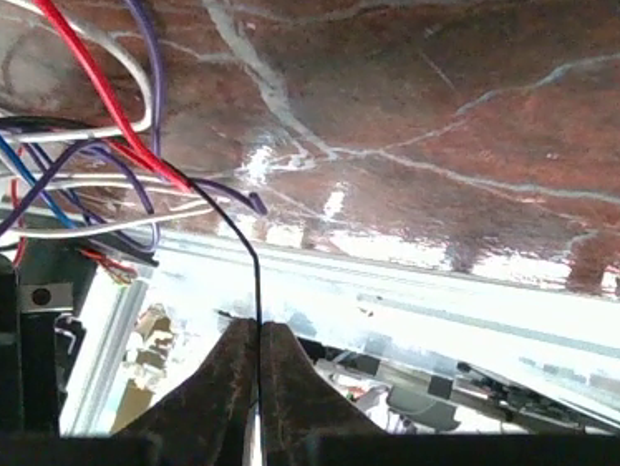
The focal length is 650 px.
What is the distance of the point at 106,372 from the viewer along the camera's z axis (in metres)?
0.855

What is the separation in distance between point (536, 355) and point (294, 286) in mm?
132

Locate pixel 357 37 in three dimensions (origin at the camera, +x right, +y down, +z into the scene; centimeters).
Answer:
(0.7, -2.7, 9.3)

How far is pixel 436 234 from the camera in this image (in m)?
0.187

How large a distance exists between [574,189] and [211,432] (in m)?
0.081

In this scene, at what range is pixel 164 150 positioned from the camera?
188mm

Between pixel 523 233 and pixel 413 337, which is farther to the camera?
pixel 413 337

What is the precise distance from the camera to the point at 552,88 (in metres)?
0.090

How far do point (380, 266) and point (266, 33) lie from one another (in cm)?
16.4

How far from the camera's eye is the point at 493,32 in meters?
0.082

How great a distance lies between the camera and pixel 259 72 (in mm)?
114

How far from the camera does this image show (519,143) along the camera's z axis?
0.110m

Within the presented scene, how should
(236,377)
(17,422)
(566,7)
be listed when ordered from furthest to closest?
(17,422)
(236,377)
(566,7)

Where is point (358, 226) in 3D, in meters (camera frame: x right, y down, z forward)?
(0.015, -0.002, 0.209)

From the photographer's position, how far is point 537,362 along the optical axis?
1.059 feet

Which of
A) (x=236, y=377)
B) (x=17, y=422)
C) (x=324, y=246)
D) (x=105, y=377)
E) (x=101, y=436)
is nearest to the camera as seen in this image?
(x=101, y=436)

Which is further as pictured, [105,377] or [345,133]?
[105,377]

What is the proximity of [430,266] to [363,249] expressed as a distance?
2.7 cm

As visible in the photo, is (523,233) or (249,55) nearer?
(249,55)

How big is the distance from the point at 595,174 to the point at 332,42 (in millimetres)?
51

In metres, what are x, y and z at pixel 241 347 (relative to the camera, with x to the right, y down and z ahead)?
(-0.013, 0.021, 0.118)

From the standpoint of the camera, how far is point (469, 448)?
0.033 m

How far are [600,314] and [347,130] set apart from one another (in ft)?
0.412
